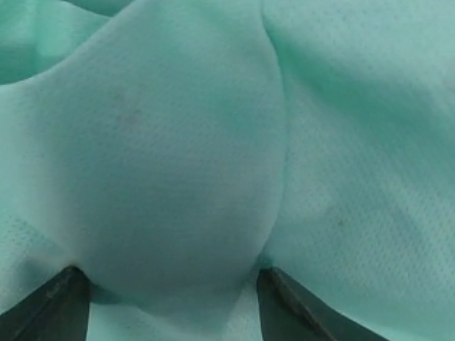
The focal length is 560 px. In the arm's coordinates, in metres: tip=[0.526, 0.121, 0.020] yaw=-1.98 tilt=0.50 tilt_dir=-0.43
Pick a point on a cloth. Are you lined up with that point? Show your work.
Cloth: pixel (321, 71)
Where the gripper would land: (170, 277)
Offset right in the picture ≈ 0.034 m
Offset up in the picture ≈ 0.055 m
Picture right, in the arm's axes = (cos(yaw), sin(yaw)) = (cos(-1.98), sin(-1.98)) = (-0.398, -0.917)
Picture up, in the arm's axes = (-sin(yaw), cos(yaw)) = (0.917, -0.398)
Move = offset right * picture right + offset up * picture up = 0.034 * (-0.398, -0.917) + 0.055 * (0.917, -0.398) = (0.037, -0.053) m
New position = tip + move = (0.526, 0.121) + (0.037, -0.053) = (0.563, 0.068) m
Distance to move = sqrt(0.037^2 + (-0.053)^2) = 0.065 m
Lined up (within 0.02 m)? 0.065 >= 0.02, so no
